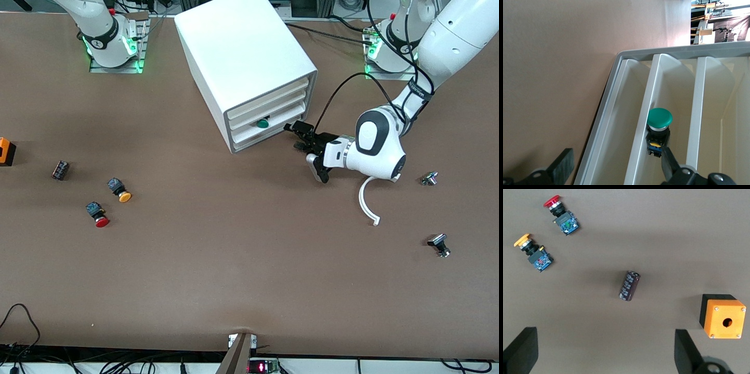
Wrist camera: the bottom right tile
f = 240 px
forward reach from the jaw tips to the orange box at <723, 317> = 13 inches.
end effector line-up move for the yellow-capped button at <531, 249> = Left 7 inches, then up 1 inch.
gripper approach distance the yellow-capped button at <531, 249> = 13 inches.
gap fingertips the red-capped button at <559, 212> = 14 inches.
